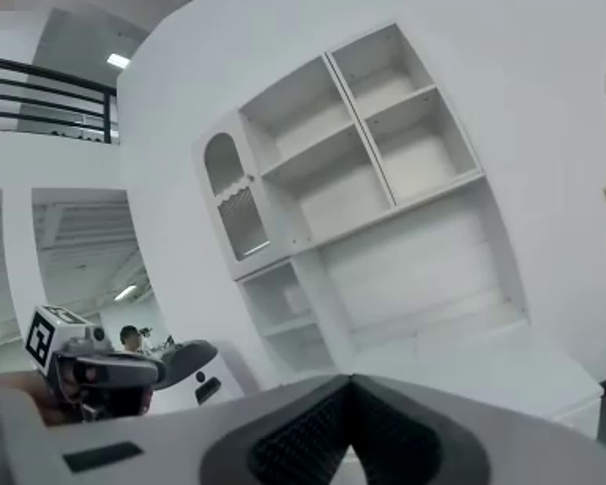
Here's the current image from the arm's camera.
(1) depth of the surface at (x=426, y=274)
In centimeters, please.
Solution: 86.8 centimeters
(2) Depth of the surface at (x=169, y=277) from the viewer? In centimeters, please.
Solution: 160.0 centimeters
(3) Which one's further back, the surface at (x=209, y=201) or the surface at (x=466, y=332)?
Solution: the surface at (x=209, y=201)
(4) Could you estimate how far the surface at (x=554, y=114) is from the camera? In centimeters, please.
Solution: 55.6 centimeters
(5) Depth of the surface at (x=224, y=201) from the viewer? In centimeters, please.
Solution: 96.9 centimeters
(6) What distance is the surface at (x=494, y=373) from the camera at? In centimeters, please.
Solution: 43.3 centimeters
